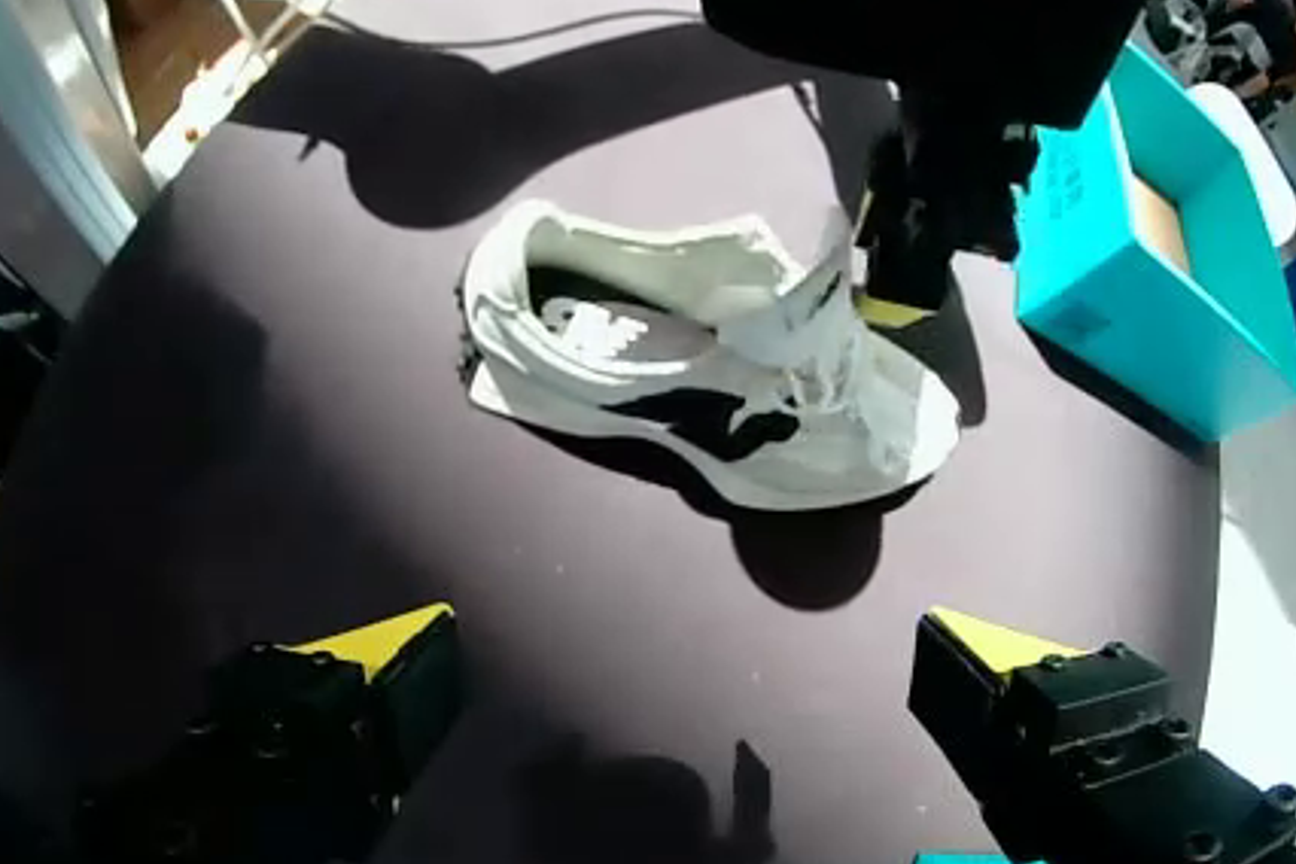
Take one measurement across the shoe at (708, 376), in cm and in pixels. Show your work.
Real size ~ 13.4 cm
Endpoints: (700, 474), (722, 222)
Size in the image = sqrt((722 - 700)**2 + (474 - 222)**2) = 253 px
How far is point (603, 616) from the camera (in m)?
0.323
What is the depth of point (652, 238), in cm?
30.9
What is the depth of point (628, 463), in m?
0.357
